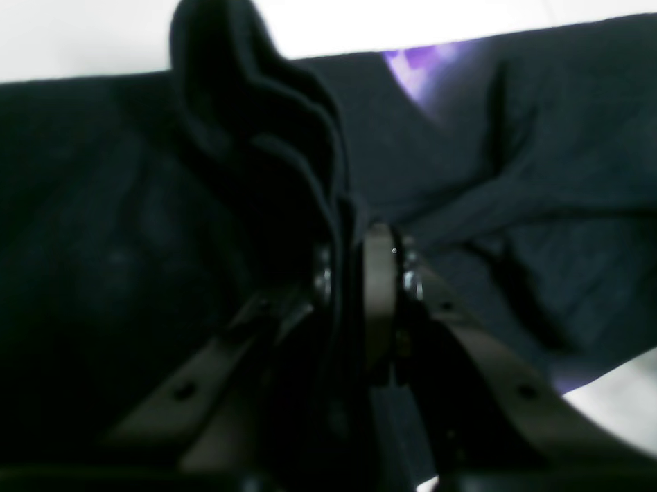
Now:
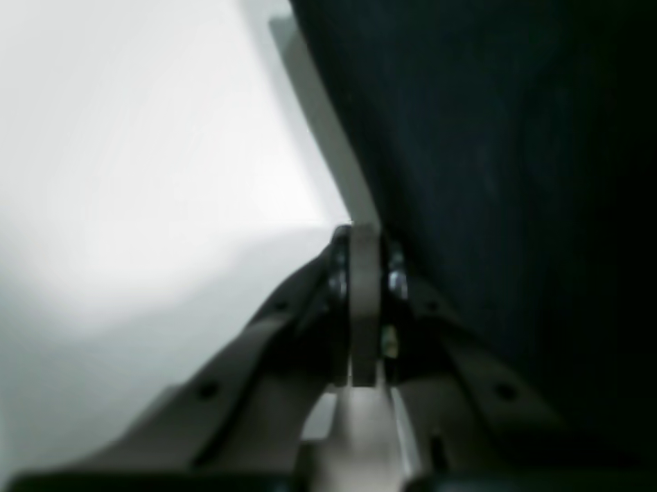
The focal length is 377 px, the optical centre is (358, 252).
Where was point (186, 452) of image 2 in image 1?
on the gripper
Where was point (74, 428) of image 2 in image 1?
out of view
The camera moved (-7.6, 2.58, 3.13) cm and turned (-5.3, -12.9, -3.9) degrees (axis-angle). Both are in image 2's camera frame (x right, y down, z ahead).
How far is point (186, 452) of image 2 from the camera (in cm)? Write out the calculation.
Match in image 1: it moves with the camera, so can't triangulate
Estimated depth ≈ 5.0 cm
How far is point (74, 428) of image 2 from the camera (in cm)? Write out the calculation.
Match in image 1: out of view, so can't triangulate
Estimated depth ≈ 11.3 cm
